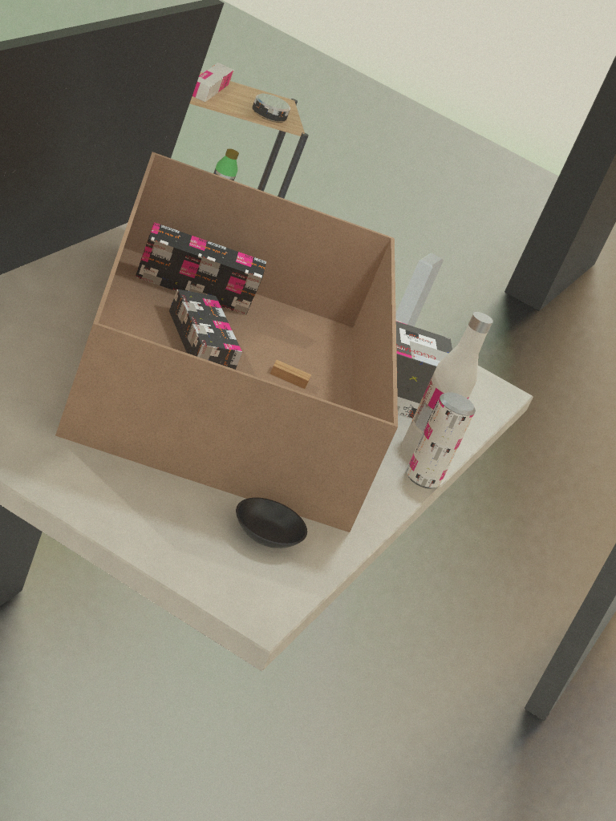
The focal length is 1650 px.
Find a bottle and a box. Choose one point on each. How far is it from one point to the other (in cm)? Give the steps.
Bottle: at (450, 377), depth ≈ 231.6 cm
Box: at (200, 268), depth ≈ 250.8 cm
Gap in the image plane ≈ 40.0 cm
Depth gap = 250.8 − 231.6 = 19.2 cm
Straight-line distance = √(gap in the image plane² + depth gap²) = √(40.0² + 19.2²) = 44.4 cm
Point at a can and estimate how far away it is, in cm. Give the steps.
Position in the image: (440, 440)
Edges: (418, 485), (461, 396)
Apparent span = √((461 − 418)² + (485 − 396)²) = 99 px
Real span ≈ 14.1 cm
Distance = focal length × real span ÷ apparent span = 1650 × 14.1 ÷ 99 = 235.0 cm
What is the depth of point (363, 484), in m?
2.115
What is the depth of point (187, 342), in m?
2.399
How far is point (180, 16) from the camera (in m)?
2.612
